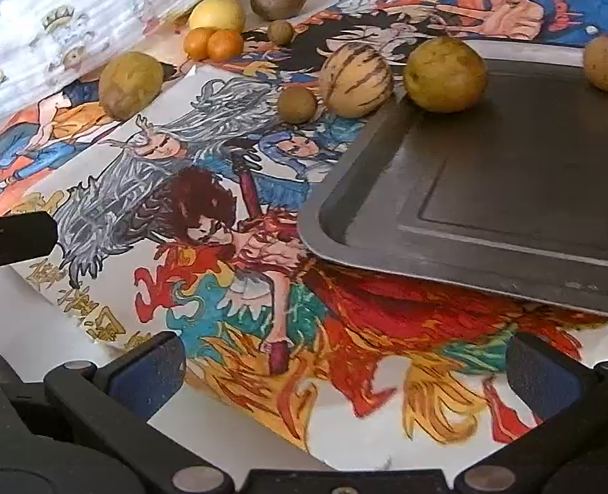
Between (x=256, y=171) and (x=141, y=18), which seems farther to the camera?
(x=141, y=18)

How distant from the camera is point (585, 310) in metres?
0.166

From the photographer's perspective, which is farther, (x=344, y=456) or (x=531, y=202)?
(x=531, y=202)

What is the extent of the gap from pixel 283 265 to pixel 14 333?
5.72 inches

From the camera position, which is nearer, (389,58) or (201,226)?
(201,226)

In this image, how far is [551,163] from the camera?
0.260m

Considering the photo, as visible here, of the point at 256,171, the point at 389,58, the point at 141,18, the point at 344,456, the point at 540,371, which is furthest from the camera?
the point at 141,18

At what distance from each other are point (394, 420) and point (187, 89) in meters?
0.330

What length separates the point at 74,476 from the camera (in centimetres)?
5.5

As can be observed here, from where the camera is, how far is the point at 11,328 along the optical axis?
22.7cm

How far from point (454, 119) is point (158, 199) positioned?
19.6cm

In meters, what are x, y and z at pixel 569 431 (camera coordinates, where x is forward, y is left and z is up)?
(0.063, -0.039, -0.028)

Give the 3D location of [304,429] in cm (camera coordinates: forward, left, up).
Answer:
(16.6, 0.1, -6.4)

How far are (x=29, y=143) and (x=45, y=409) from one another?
38.7 cm

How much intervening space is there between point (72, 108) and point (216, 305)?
0.326m

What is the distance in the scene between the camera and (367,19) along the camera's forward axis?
50.4 centimetres

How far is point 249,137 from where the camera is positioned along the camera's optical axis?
0.335 meters

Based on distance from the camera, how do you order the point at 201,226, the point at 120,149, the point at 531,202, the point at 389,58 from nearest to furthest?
the point at 531,202 < the point at 201,226 < the point at 120,149 < the point at 389,58

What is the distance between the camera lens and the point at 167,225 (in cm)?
26.7

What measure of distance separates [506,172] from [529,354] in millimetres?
181

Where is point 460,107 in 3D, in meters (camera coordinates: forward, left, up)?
(0.301, -0.100, 0.090)

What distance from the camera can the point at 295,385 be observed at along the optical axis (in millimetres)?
180

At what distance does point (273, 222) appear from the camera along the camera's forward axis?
26.5 centimetres
